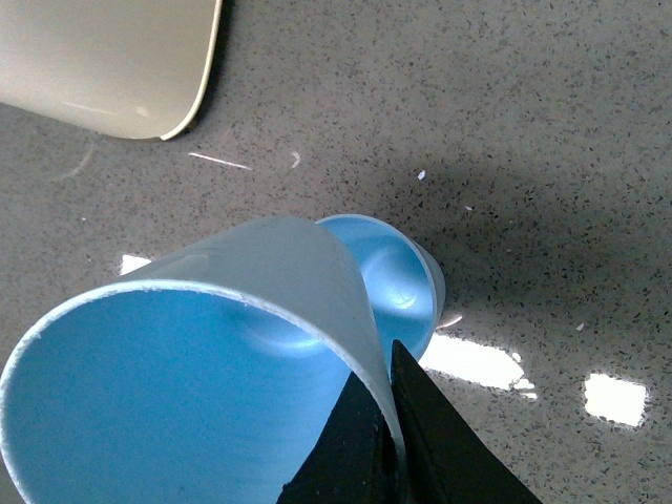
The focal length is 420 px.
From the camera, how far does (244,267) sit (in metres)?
0.080

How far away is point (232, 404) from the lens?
0.447 feet

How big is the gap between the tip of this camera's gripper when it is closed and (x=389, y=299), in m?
0.139

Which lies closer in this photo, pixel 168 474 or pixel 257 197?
pixel 168 474

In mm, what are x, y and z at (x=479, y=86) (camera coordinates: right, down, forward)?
(81, -97, 236)

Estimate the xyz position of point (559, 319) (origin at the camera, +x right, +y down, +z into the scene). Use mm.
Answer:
(117, 33, 219)

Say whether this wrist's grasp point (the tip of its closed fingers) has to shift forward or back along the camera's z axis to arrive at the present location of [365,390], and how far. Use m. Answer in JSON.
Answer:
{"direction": "back", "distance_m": 0.022}

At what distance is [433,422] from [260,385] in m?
0.092

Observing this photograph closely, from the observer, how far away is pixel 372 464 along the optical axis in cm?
6.2

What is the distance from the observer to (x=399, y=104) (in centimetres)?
25.4

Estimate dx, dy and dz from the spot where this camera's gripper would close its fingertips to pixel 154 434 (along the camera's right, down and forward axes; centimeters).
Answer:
(-5.6, 2.5, 1.0)

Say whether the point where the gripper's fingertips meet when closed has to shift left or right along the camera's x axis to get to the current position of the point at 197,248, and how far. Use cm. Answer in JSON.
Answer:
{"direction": "left", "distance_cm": 3.9}

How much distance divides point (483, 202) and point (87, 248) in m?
0.332

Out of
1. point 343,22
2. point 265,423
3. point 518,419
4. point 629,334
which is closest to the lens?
point 265,423

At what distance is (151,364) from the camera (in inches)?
4.66

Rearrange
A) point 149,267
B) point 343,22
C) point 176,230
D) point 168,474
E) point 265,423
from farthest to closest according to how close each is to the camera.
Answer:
point 176,230 > point 343,22 > point 265,423 > point 168,474 > point 149,267

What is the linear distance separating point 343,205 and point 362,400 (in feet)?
0.661

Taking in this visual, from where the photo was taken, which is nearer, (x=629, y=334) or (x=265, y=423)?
(x=265, y=423)

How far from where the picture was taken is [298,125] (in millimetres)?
283

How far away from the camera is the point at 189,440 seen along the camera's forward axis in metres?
0.117

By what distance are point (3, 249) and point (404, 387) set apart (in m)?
0.488

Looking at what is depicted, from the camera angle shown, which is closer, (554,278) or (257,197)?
(554,278)

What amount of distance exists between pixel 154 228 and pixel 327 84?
177 millimetres

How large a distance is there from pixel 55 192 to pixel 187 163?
0.161 meters

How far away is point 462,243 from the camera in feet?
0.784

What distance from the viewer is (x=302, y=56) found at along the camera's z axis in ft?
0.923

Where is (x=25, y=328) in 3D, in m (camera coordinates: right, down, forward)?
(-0.304, 0.070, 0.405)
